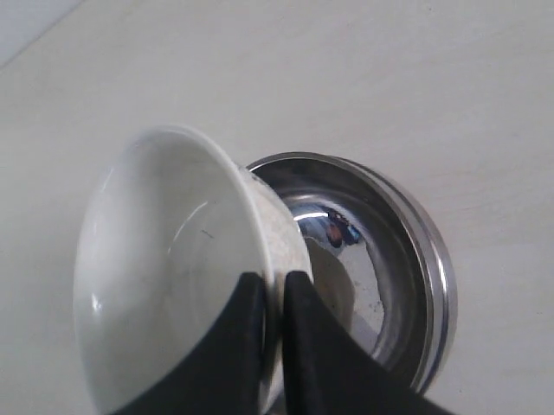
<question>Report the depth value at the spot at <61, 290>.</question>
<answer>Roughly 48.8 centimeters from the viewpoint.</answer>
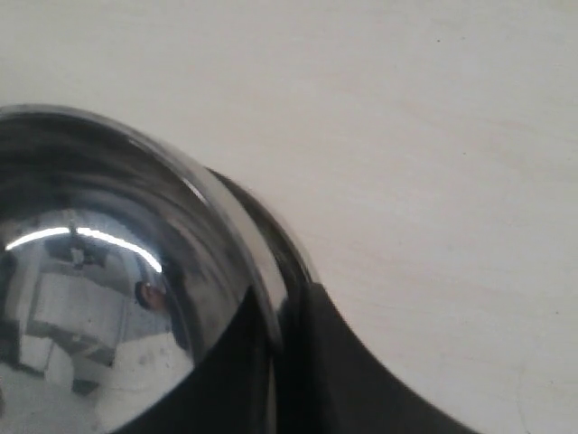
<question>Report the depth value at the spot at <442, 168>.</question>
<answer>Roughly 19.8 centimeters from the viewpoint.</answer>
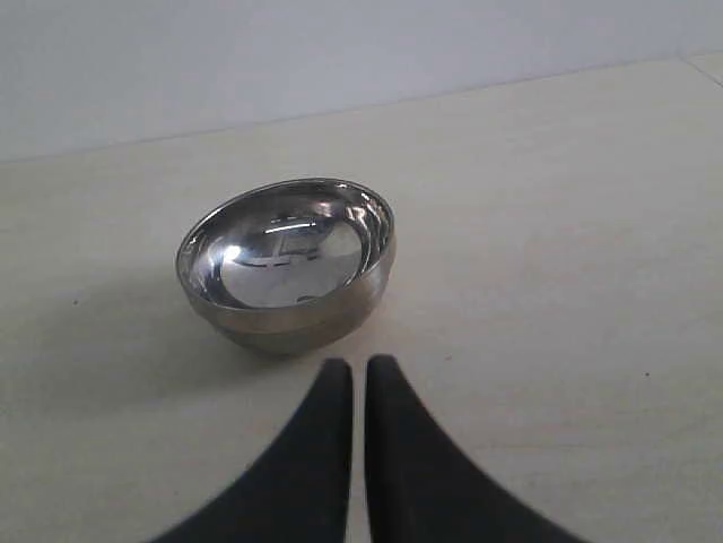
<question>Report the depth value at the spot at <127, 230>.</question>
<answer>Roughly 50.9 centimeters from the viewpoint.</answer>
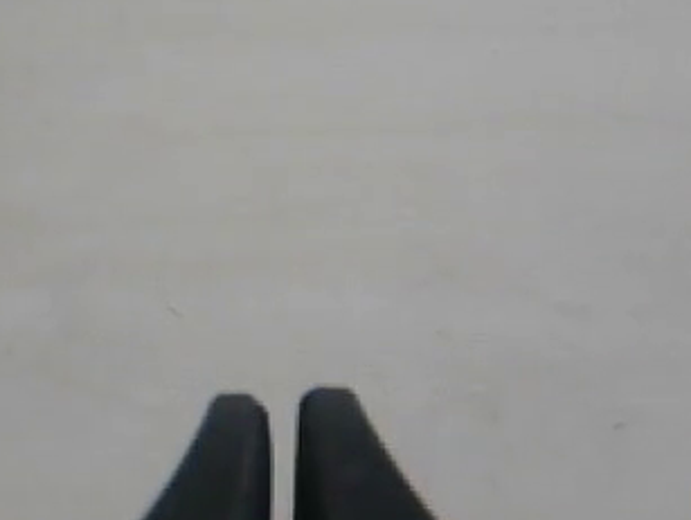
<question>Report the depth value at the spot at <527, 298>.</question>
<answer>Roughly 38.5 centimeters from the viewpoint.</answer>
